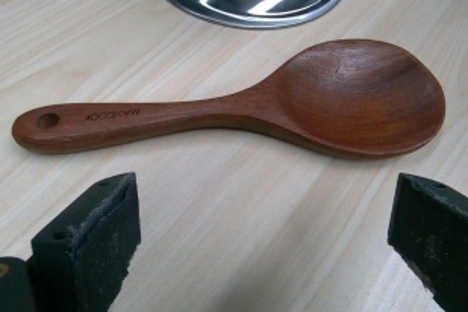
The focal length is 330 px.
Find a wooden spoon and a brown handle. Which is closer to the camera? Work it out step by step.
Wooden spoon: pixel (349, 102), depth ≈ 17.7 cm
Brown handle: pixel (61, 129), depth ≈ 14.9 cm
Compare the depths: 14.9 < 17.7
Closer to the camera: brown handle
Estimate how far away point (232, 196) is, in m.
0.154
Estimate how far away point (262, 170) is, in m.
0.162
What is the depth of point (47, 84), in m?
0.175
